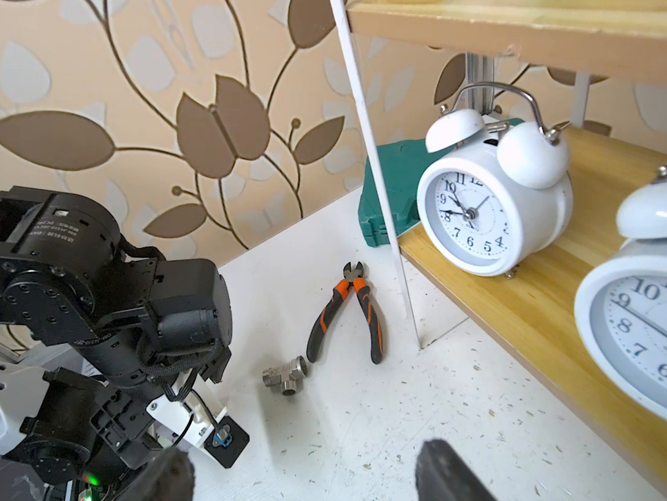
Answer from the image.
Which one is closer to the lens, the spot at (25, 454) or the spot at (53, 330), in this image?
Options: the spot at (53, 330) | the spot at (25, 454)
the spot at (53, 330)
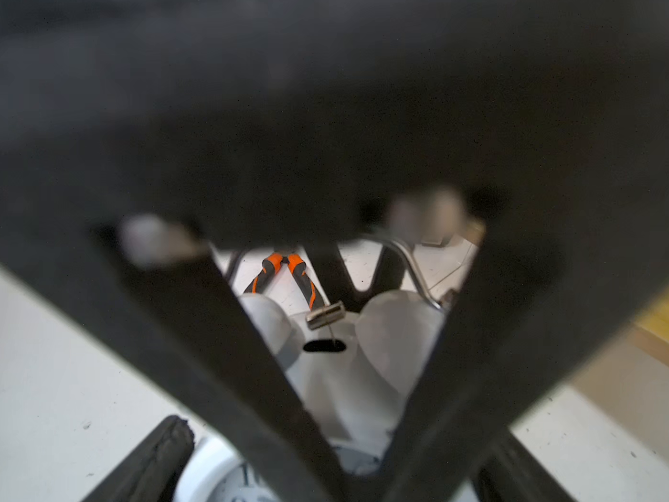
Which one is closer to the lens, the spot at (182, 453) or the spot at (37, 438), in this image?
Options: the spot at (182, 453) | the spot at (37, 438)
the spot at (182, 453)
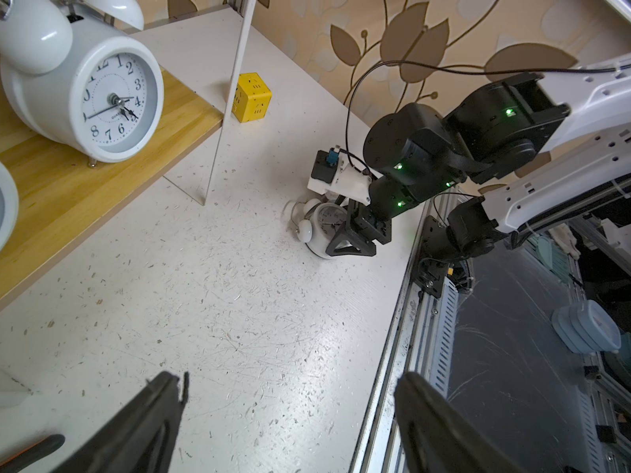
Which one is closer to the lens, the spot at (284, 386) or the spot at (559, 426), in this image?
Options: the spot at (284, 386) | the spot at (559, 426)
the spot at (284, 386)
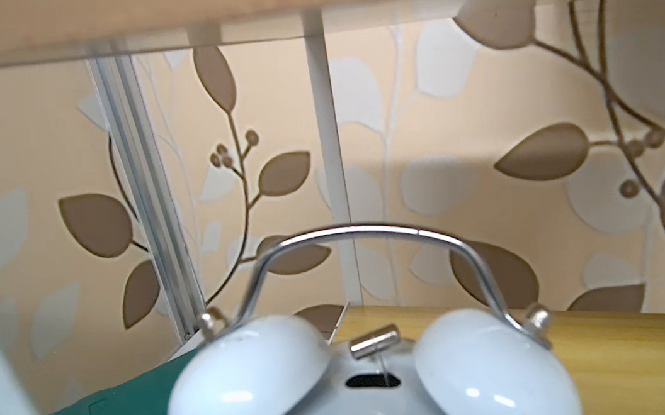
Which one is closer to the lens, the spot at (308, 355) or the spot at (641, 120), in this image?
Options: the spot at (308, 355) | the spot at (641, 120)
the spot at (308, 355)
